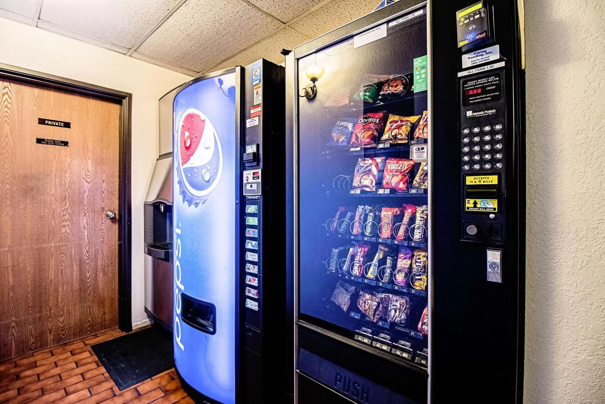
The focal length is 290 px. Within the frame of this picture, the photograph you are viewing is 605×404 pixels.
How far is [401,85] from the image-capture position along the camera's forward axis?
1.08 metres

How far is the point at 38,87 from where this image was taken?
229 centimetres

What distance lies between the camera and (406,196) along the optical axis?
1.07 meters

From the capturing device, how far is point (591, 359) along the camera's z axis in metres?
0.85

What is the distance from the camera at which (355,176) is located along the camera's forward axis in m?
1.17

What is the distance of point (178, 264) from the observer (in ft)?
5.80

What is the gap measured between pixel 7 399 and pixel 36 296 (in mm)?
778

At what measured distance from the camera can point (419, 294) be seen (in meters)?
1.01

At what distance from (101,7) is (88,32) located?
17.8 inches

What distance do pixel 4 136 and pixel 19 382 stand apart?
1.77 m

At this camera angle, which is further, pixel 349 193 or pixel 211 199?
pixel 211 199

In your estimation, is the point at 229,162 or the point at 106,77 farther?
the point at 106,77

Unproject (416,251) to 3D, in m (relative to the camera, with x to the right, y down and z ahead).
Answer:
(0.44, 0.19, 1.09)

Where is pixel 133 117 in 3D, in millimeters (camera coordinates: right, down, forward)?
(-1598, -800, 2689)

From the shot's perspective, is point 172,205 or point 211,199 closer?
point 211,199

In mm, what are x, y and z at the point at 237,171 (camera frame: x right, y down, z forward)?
(-334, -157, 1469)

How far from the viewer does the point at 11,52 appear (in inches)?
83.0

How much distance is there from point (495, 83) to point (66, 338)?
342 cm

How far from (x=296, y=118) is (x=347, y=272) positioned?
712mm

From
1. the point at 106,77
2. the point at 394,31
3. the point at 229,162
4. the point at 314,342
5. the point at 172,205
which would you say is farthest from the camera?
the point at 106,77

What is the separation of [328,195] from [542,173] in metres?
0.74

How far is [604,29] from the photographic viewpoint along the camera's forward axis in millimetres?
828

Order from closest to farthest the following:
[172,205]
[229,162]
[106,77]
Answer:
[229,162]
[172,205]
[106,77]
